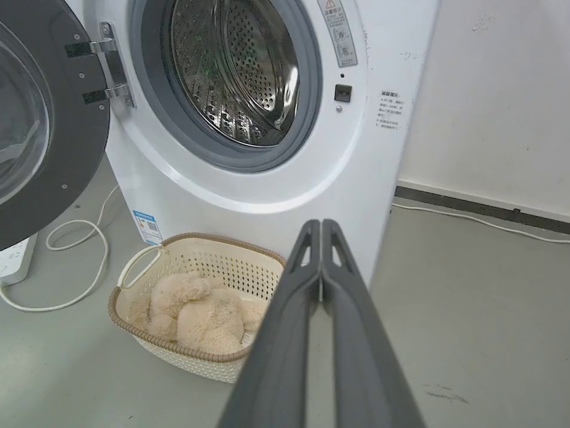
Between the spot at 279,156 and the spot at 228,271, the one lying at greater depth is the spot at 228,271.
The range from the camera to the spot at 25,52 is 42.2 cm.
The distance between the lens and the spot at 519,47 is 63.4 cm.
The distance of the spot at 519,47 from the spot at 25,52 is about 97.1 cm.
Taking depth into account, the spot at 447,172 and the spot at 228,271 are 72.5 cm apart.
From where the picture was taken, the spot at 481,183 is about 85.6 cm away.
The photo places the spot at 403,222 at a depth of 91.6 cm.
Seen from the camera, the spot at 447,172 lies at a depth of 88.3 cm.
